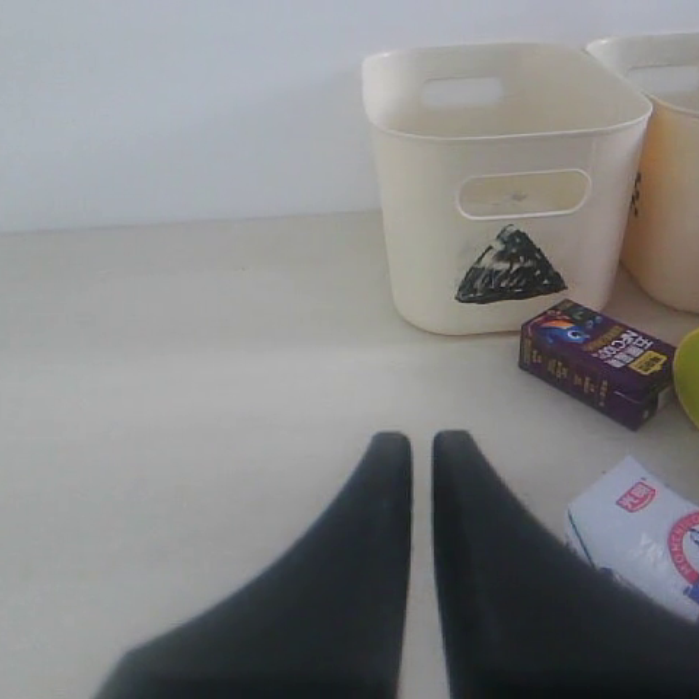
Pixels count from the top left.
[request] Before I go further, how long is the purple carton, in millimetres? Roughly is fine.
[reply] roughly 94 millimetres
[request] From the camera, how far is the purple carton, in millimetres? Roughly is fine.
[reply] roughly 398 millimetres
